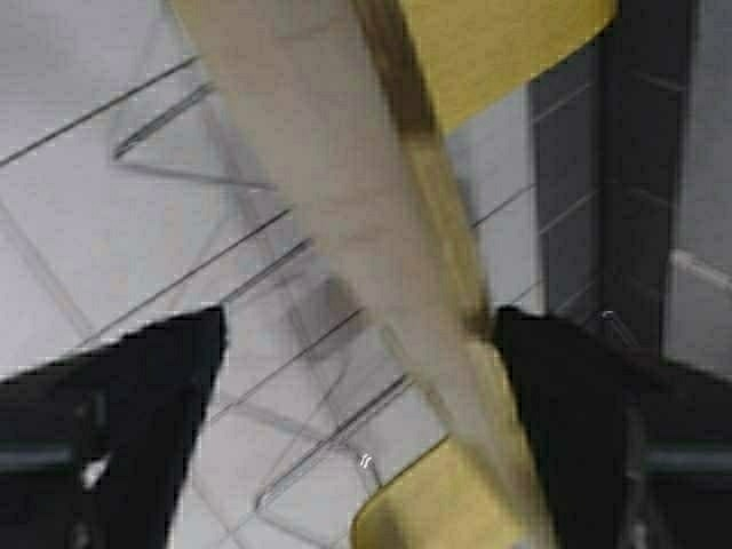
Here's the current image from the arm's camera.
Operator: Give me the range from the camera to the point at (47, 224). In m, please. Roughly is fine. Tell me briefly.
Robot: Approximately 0.9m.
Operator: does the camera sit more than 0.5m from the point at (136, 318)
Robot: Yep
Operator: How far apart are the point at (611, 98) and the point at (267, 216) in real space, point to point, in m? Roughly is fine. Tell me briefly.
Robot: Approximately 0.7m.
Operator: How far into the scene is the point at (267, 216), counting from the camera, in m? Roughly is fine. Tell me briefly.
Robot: 1.0m or so.
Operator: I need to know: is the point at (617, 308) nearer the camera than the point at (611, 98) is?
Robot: Nope
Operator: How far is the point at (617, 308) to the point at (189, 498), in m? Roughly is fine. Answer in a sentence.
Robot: They're about 1.0m apart.
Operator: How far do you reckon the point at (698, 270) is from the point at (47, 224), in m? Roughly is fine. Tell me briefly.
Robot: Approximately 1.1m.
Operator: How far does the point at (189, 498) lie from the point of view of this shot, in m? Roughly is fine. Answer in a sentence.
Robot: The camera is 1.2m from the point at (189, 498).
